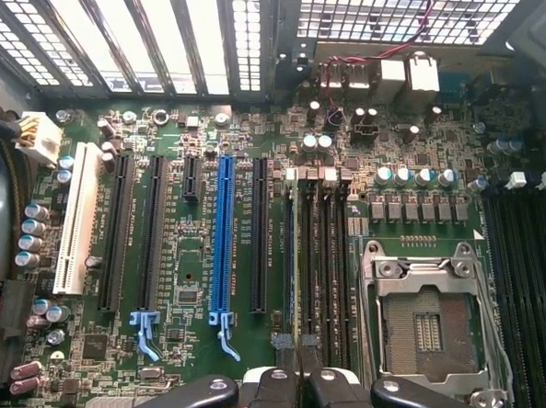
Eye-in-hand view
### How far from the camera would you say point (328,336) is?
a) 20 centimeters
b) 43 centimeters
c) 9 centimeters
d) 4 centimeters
a

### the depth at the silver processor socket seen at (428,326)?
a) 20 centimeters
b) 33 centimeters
a

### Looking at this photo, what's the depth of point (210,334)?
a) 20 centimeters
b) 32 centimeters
a

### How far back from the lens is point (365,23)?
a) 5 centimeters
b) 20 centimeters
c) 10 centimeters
b

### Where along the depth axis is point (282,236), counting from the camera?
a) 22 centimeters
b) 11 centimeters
a

